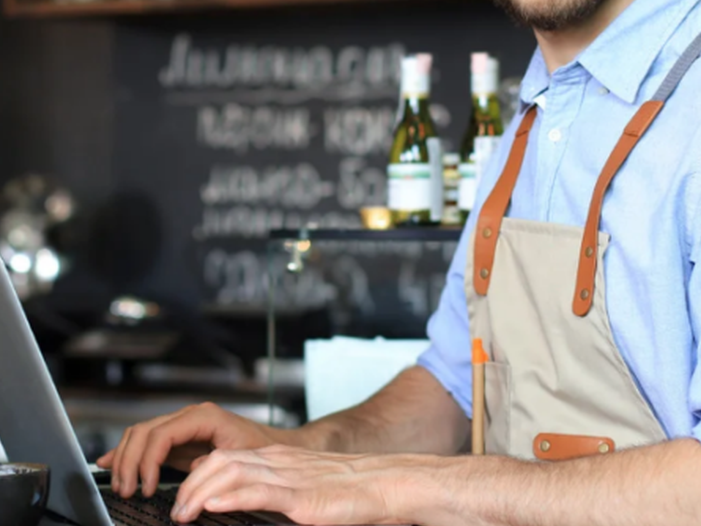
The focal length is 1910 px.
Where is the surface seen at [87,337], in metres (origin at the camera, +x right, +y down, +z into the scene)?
(-0.52, 0.15, 3.79)

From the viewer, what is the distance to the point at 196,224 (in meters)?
3.93

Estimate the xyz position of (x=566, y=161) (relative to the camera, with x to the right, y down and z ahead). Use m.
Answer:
(0.19, -0.09, 1.66)

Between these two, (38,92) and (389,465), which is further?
(38,92)

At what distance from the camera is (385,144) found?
3.70m

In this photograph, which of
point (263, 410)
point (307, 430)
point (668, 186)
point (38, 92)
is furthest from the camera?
point (38, 92)

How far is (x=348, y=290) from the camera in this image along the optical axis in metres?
2.36

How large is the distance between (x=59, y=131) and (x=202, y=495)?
2.65 metres

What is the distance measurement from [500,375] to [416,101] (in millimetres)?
885

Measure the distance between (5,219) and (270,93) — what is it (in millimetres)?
622

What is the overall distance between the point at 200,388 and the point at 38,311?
1.88ft

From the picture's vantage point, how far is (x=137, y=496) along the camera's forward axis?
1763mm

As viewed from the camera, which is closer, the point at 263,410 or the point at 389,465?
the point at 389,465

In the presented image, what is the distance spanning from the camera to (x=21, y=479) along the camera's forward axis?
1.42m

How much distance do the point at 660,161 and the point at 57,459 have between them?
21.5 inches

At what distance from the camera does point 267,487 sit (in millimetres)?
1534

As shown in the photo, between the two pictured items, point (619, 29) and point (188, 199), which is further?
point (188, 199)

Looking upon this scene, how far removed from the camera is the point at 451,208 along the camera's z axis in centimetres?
246

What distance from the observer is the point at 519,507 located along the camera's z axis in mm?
1498

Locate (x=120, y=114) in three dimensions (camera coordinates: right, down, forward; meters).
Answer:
(-0.49, -0.31, 4.02)

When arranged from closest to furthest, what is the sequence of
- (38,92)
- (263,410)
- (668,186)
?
(668,186) → (263,410) → (38,92)

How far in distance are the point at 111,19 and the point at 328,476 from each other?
2538 millimetres

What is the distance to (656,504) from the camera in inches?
56.6
